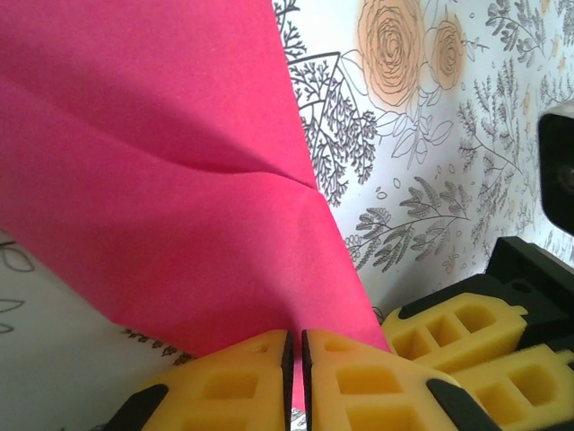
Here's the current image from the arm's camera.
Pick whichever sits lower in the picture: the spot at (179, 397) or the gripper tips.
The spot at (179, 397) is lower in the picture.
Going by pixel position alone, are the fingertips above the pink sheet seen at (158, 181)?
No.
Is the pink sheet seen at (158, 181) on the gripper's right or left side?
Left for the pink sheet seen at (158, 181).
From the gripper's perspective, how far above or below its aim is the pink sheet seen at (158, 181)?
You need 5.0 cm up.
